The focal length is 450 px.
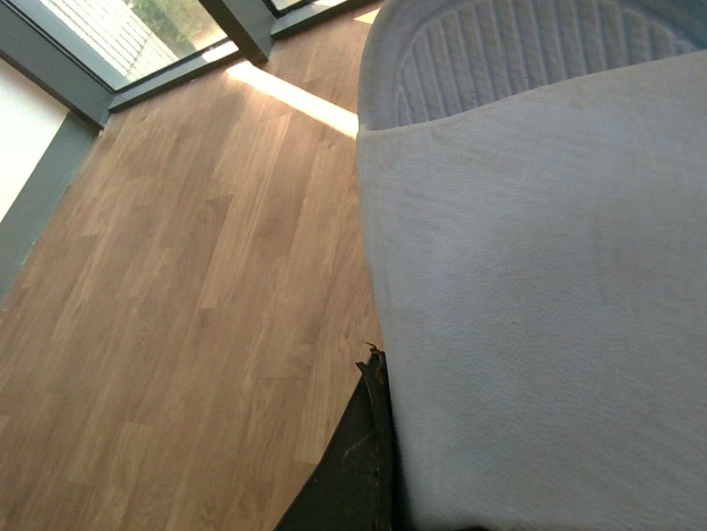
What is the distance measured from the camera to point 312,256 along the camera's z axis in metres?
0.82

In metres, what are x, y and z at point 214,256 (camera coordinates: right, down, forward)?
(-0.307, -0.020, 0.997)

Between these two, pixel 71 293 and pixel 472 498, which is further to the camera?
pixel 71 293

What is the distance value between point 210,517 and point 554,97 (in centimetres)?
78.0

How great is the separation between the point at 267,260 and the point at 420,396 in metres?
0.84

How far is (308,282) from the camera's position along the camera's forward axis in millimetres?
798

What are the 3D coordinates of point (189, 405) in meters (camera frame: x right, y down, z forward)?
(-0.302, 0.258, 0.826)

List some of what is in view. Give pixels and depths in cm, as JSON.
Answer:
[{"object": "pale blue slide sandal", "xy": [549, 275], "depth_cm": 7.0}]

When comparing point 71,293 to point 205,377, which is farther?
point 71,293

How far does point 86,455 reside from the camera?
92.5 cm

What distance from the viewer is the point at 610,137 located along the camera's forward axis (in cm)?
7.3

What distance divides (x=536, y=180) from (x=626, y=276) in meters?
0.02

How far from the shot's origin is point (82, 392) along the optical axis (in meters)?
1.03

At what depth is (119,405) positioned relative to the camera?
3.077 ft

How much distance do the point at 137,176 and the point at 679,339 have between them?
1551mm

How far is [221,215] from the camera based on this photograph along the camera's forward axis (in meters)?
1.05

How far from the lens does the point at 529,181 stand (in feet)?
0.24

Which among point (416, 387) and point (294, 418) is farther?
point (294, 418)
